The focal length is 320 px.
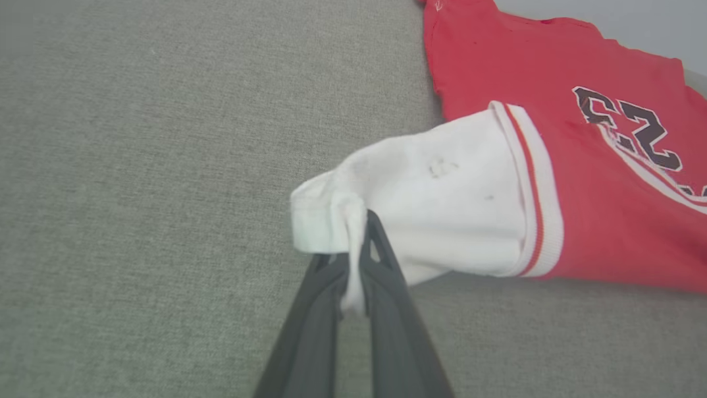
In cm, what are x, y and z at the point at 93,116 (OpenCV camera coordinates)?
(-14.6, -4.6, 18.0)

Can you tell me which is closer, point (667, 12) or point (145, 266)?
point (145, 266)

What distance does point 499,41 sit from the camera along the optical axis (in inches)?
11.72

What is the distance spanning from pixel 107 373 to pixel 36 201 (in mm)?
90

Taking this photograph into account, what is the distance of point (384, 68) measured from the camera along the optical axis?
0.24 meters

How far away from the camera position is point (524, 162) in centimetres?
13.4

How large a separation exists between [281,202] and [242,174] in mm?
27

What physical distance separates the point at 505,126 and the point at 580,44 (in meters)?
0.30

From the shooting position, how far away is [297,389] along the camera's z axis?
0.182 feet

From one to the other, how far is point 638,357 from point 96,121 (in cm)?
32.4

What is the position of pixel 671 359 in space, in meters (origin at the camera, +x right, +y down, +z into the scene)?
(0.178, 0.090, 0.163)

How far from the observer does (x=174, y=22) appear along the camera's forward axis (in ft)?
0.79

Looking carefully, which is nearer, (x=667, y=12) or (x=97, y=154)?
(x=97, y=154)

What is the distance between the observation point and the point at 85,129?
0.574 feet

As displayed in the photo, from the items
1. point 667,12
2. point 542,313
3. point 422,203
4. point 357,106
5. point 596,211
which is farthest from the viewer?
point 667,12

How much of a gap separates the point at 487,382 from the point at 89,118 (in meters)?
0.25

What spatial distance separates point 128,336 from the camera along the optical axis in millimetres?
132

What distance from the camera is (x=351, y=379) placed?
5.42 inches

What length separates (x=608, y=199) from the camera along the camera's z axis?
0.483 ft

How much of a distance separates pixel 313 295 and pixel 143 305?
107mm

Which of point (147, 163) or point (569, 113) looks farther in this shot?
point (569, 113)

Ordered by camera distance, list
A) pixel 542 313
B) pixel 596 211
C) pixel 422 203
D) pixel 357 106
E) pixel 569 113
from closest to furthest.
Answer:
pixel 422 203 < pixel 596 211 < pixel 542 313 < pixel 357 106 < pixel 569 113

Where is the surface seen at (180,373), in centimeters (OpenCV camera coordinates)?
(-7.0, 7.1, 13.0)
